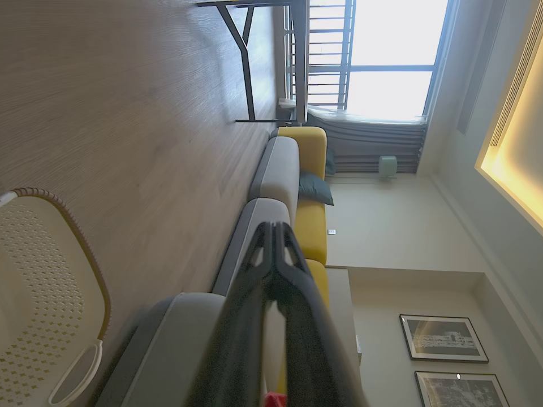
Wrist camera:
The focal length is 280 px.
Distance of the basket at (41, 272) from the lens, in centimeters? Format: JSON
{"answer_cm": 46.4}

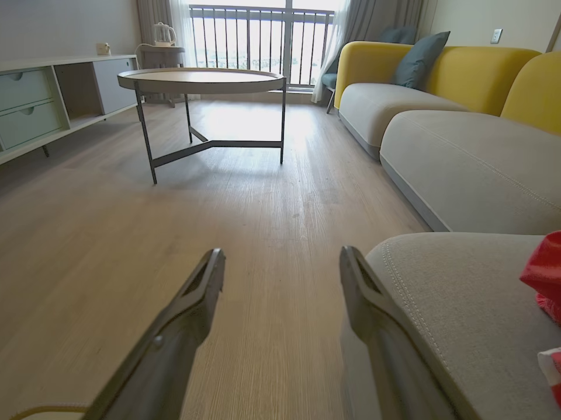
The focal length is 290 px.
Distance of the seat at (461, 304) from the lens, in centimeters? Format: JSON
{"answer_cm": 31.4}

